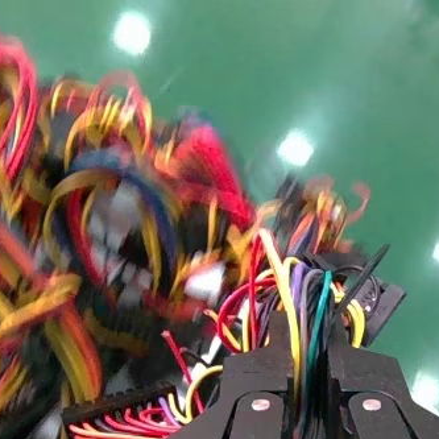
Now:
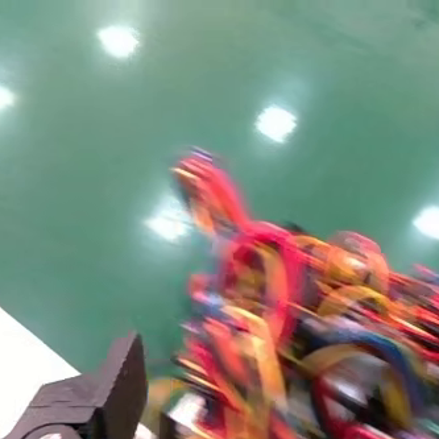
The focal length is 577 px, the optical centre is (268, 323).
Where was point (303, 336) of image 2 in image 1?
[51, 167]
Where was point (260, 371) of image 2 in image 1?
out of view
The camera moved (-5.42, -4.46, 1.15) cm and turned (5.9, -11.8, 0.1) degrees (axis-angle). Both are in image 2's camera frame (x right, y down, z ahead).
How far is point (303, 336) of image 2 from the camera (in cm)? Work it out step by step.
Match in image 1: (51, 167)
Lens distortion: small
Corrected for the turn = (51, 167) rotated by (-5.9, 11.8, -0.1) degrees = (182, 236)
Parallax in x = 182 − 303 = -121 px
Pixels from centre = 182 − 268 = -86 px
Depth = (focal length × move right − pixels from centre × move ahead) ÷ parallax = (577 × (-5.42) − (-86) × 1.15) ÷ (-121) = (-3127.34 − (-98.9)) ÷ (-121) = -3028.44 ÷ (-121) = 25.0 cm
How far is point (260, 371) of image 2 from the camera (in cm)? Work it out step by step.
Match in image 1: out of view, so can't triangulate
Estimated depth ≈ 20.8 cm
